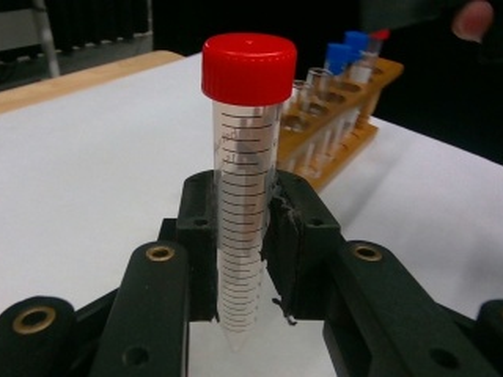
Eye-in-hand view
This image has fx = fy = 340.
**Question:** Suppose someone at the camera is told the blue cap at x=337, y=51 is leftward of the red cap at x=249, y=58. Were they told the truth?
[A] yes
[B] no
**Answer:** B

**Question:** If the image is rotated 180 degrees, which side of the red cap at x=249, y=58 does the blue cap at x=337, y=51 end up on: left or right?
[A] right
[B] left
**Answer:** B

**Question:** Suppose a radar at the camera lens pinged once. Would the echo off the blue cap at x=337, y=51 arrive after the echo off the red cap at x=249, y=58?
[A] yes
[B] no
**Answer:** A

